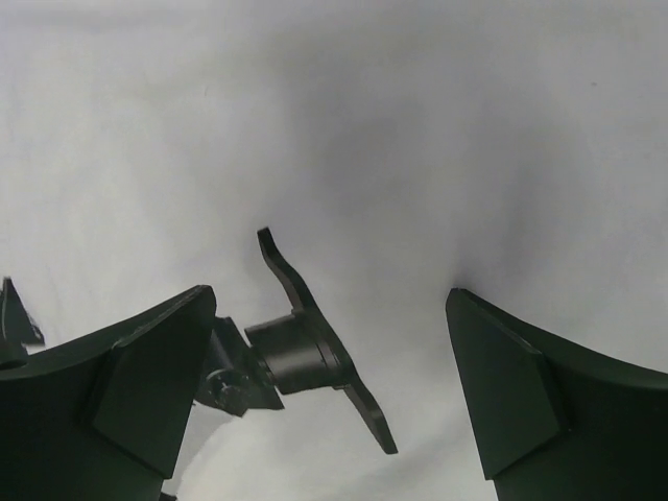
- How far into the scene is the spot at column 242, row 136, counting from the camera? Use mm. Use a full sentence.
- The distance from the camera to the spot at column 242, row 136 is 161 mm.
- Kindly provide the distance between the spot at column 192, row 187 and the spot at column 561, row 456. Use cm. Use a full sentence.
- The spot at column 561, row 456 lies at a distance from the spot at column 192, row 187 of about 16.1 cm.
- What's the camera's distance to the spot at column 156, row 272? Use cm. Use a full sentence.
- From the lens, the spot at column 156, row 272 is about 20.3 cm away.
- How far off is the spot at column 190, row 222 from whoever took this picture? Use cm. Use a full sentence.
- Measured from the camera, the spot at column 190, row 222 is 18.5 cm away.
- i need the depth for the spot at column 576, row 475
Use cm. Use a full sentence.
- The spot at column 576, row 475 sits 7.3 cm from the camera.
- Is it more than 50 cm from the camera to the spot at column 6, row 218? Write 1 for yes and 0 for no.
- 0
